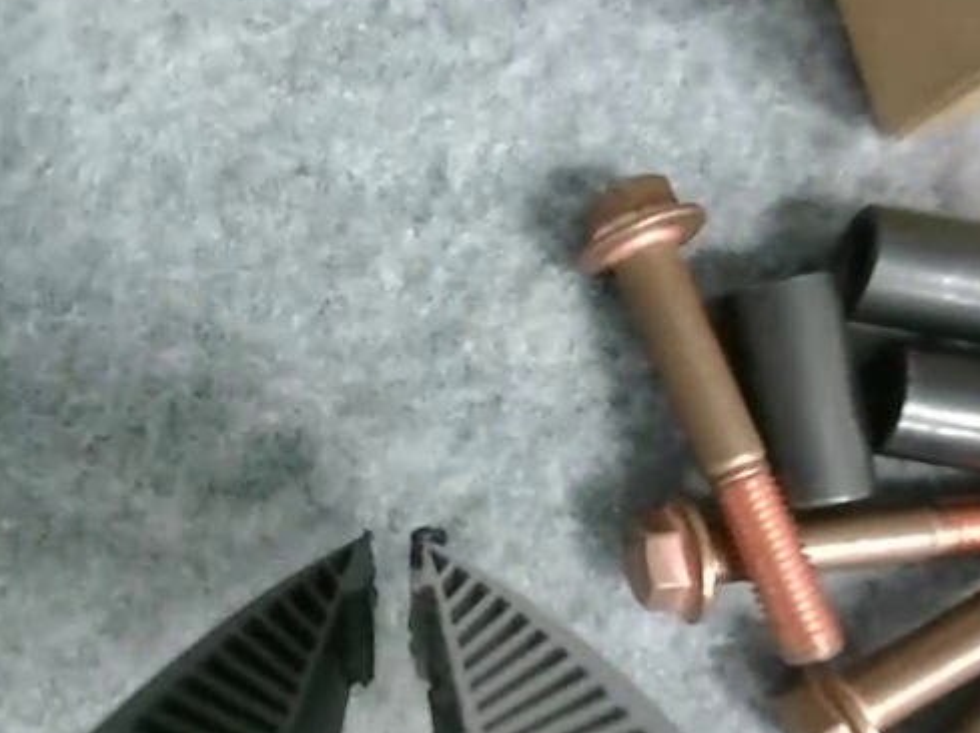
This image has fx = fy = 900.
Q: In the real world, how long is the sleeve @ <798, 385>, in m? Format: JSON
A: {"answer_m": 0.034}
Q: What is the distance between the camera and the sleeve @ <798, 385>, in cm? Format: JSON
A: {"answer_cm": 13.5}
